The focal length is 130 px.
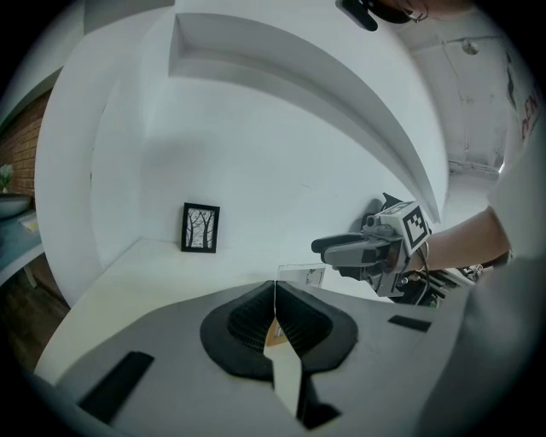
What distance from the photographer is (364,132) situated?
0.52 m

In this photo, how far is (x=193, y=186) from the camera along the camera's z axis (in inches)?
13.99

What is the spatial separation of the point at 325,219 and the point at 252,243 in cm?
33.6

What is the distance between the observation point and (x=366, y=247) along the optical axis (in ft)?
0.53

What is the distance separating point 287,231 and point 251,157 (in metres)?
0.31

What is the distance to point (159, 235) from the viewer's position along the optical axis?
1.143ft

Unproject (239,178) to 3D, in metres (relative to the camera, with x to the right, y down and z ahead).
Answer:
(-0.110, -0.126, 0.398)

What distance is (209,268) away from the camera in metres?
0.41

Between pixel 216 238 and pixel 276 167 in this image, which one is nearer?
pixel 216 238

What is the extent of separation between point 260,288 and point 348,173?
0.64 metres

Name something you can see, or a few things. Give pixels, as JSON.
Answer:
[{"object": "card", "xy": [300, 273]}]

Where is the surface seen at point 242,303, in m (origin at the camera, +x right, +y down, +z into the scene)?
(-0.019, 0.054, 0.071)

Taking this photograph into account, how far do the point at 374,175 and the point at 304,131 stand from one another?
514mm

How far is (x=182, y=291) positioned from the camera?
38.9 cm

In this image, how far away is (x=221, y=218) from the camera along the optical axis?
0.41 meters

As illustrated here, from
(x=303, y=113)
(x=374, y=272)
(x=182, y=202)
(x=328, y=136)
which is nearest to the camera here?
(x=374, y=272)

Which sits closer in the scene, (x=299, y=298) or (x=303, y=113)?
(x=299, y=298)

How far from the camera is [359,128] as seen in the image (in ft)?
1.64
